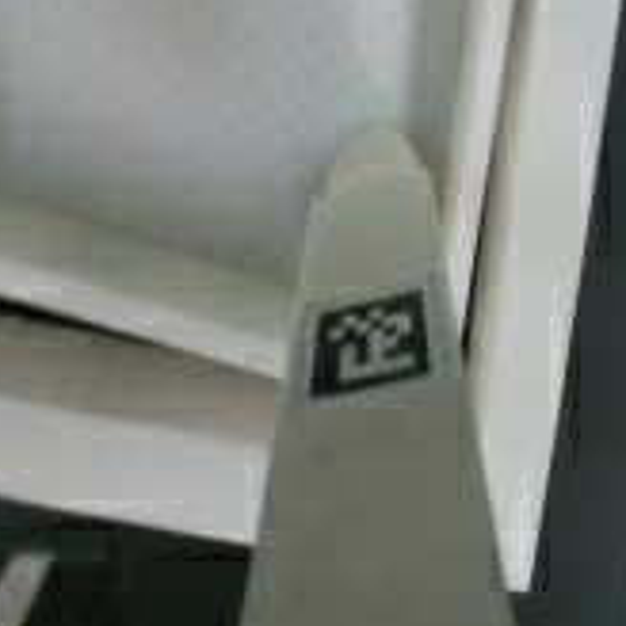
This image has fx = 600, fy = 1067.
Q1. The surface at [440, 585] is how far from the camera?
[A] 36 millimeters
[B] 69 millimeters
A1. B

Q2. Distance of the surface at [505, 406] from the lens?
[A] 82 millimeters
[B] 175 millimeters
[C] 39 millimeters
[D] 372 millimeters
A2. B

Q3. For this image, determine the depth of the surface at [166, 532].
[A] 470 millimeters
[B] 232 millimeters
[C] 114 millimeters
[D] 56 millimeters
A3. B

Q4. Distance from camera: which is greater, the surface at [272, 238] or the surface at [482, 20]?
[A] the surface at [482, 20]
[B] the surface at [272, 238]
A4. B

